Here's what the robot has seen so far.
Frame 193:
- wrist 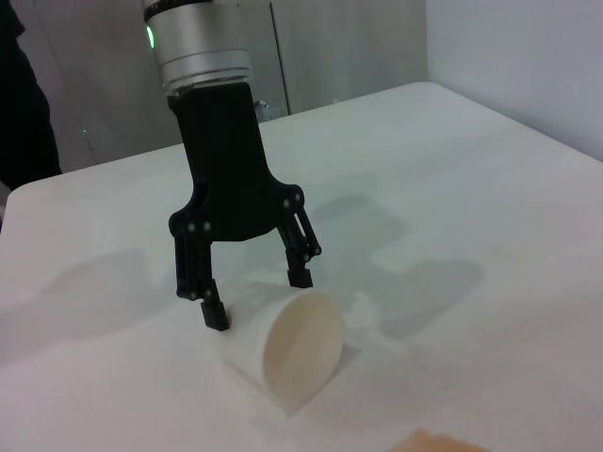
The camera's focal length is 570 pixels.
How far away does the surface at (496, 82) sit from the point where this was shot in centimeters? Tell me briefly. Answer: Estimated at 72 cm.
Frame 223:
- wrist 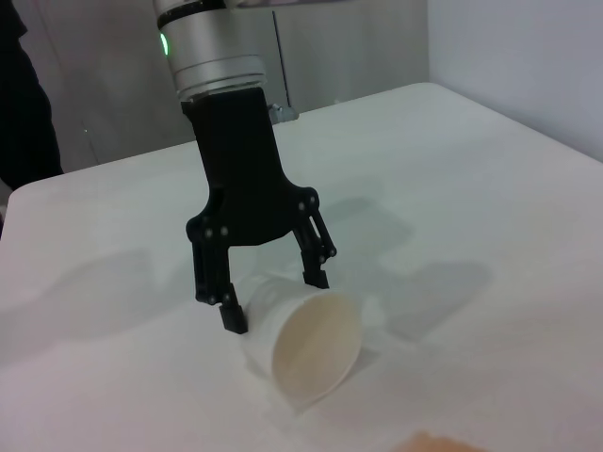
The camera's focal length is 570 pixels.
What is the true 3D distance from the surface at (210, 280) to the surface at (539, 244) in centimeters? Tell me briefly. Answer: The distance is about 29 cm.
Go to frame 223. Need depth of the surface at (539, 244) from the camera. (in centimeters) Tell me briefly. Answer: The camera is 48 cm from the surface at (539, 244).
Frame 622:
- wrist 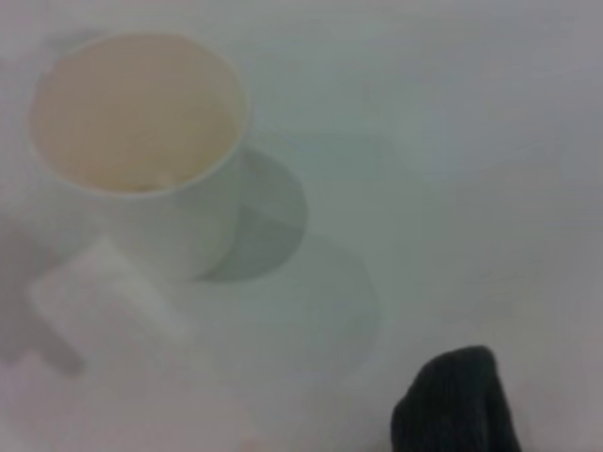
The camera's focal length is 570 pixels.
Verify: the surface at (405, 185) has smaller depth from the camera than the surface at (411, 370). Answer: No.
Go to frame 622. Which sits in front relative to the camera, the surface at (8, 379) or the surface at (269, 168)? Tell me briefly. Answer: Closer: the surface at (8, 379)
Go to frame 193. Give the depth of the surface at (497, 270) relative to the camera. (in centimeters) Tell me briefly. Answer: The camera is 46 cm from the surface at (497, 270).
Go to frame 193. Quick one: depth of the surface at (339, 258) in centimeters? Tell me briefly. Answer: 50 cm.
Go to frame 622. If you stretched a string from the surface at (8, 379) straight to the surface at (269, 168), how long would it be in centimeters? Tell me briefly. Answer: It's about 15 cm.
